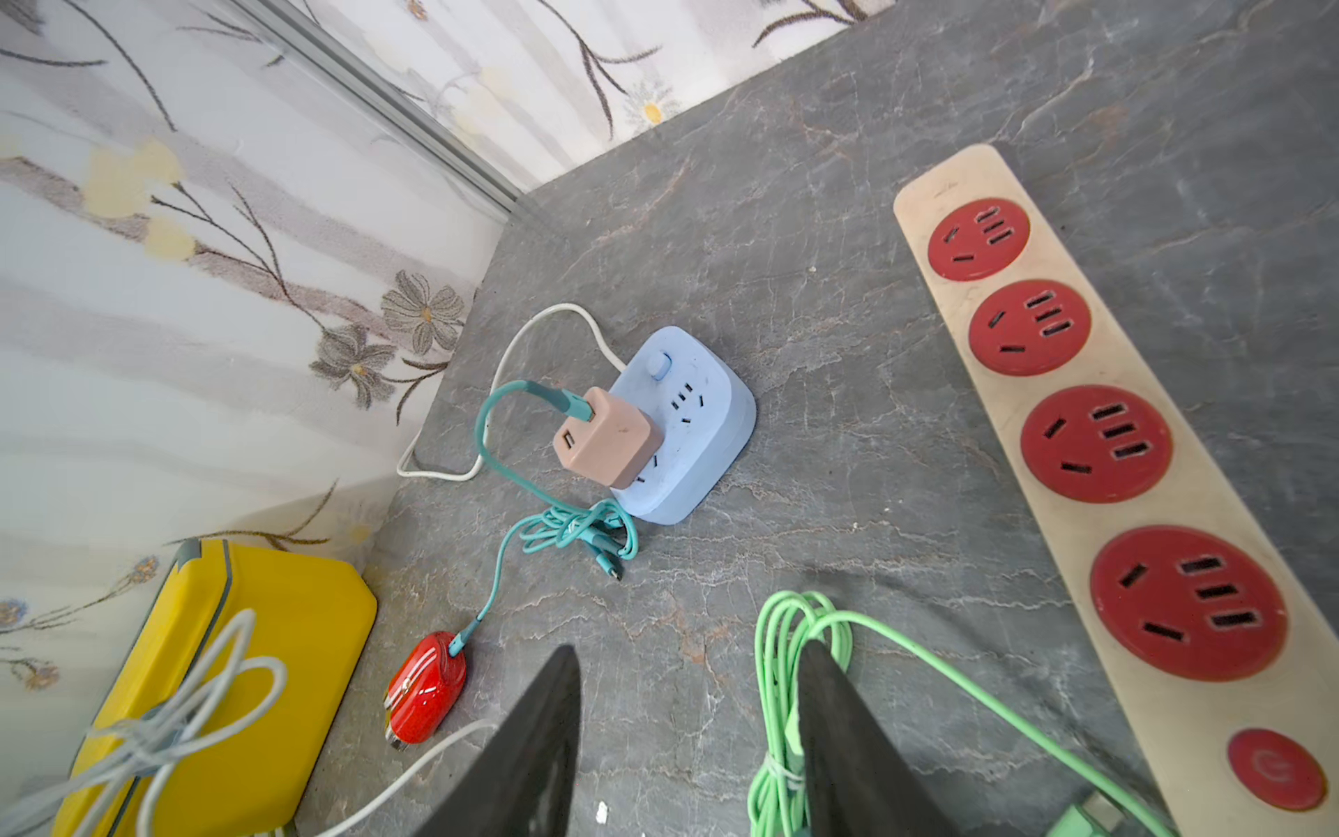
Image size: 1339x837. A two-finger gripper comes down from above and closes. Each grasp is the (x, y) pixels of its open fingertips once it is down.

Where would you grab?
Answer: [[538, 423], [605, 381]]

